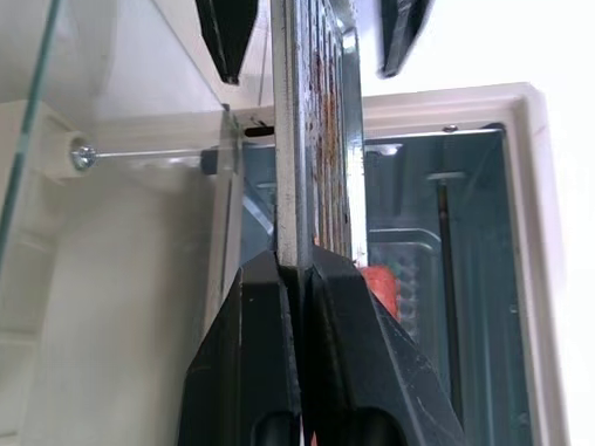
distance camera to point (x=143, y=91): 0.272 metres.
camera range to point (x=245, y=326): 0.065 metres.
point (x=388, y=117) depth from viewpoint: 0.263 metres.
